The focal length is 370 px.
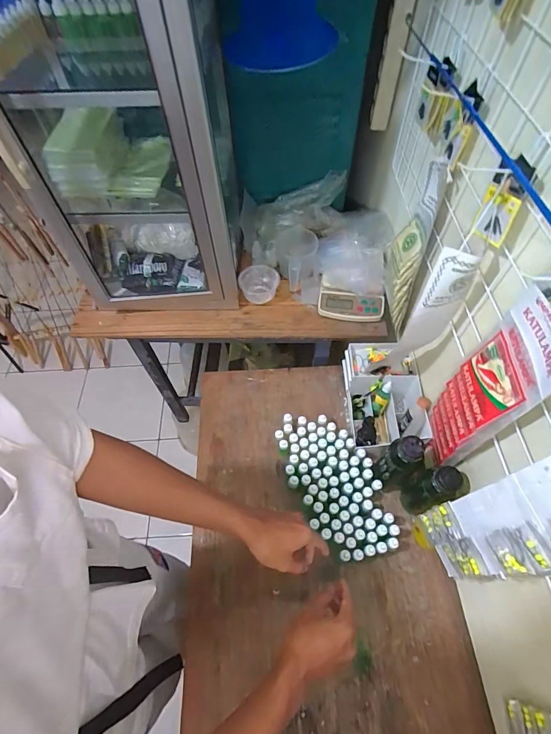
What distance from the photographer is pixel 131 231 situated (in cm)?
88.4

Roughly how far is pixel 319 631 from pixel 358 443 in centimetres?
36.2

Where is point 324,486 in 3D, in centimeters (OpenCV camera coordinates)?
(9.7, 23.6, 72.1)

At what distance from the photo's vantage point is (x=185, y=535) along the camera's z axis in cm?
137.9

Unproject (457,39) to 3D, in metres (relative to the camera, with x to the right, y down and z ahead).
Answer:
(0.263, -0.473, 0.528)

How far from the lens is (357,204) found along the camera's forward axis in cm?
103.2

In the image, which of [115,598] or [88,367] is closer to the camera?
[115,598]

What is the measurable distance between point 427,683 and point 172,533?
3.290 ft

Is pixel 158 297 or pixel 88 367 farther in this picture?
pixel 88 367

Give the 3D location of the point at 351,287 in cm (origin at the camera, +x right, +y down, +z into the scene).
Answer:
(17.8, -18.5, 85.3)

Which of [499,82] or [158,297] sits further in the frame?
[158,297]

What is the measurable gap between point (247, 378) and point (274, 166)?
2.654 feet

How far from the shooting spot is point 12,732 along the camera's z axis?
0.283m

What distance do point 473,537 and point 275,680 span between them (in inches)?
12.55

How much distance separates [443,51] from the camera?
0.565 meters

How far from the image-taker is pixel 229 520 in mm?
517

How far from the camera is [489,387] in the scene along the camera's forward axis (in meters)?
0.476

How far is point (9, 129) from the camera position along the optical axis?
0.583 m

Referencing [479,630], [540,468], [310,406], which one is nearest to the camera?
[540,468]

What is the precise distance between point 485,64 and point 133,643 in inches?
36.07

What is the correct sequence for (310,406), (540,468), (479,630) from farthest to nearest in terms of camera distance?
(310,406), (479,630), (540,468)

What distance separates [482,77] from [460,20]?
12.0 cm

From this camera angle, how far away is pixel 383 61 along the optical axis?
720 mm
